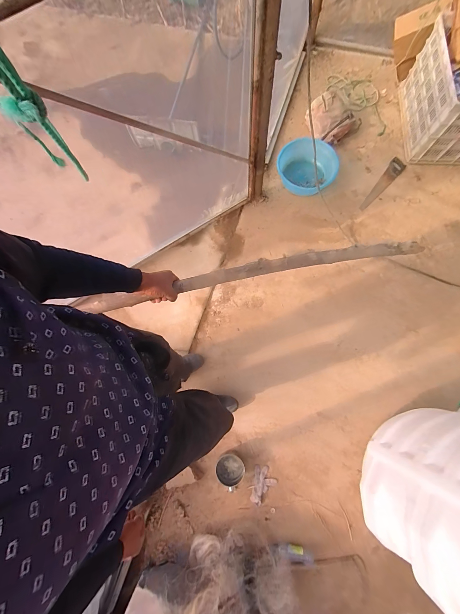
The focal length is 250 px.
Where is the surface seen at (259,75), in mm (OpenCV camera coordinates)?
(103, -819, 894)

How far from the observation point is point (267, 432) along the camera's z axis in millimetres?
1331

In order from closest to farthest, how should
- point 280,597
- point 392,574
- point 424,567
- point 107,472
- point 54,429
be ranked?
point 54,429 < point 107,472 < point 424,567 < point 280,597 < point 392,574

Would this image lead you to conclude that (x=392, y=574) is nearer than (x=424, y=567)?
No

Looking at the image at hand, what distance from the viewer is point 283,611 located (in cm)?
108.2

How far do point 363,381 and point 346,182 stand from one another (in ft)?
4.012

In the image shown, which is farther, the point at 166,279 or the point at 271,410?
the point at 271,410

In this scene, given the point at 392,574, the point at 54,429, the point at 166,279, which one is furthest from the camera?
the point at 392,574

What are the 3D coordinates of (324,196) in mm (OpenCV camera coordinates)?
(597, -697, 1593)

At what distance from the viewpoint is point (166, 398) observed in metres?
0.495

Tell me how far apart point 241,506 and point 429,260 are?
174.3 cm

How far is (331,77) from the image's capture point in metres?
1.748

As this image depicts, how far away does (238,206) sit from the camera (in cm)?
158.4

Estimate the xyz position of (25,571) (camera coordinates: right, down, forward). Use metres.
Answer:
(-0.151, 0.196, 0.187)

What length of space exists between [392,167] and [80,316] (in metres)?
2.016

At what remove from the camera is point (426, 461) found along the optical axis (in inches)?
34.83

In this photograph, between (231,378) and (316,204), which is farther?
(316,204)

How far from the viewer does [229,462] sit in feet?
4.297

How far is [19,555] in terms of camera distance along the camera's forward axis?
0.604 feet

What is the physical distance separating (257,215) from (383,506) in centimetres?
155.4

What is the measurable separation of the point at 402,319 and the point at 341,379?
1.654 ft

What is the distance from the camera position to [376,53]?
1742 mm

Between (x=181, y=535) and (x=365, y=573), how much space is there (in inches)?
35.00
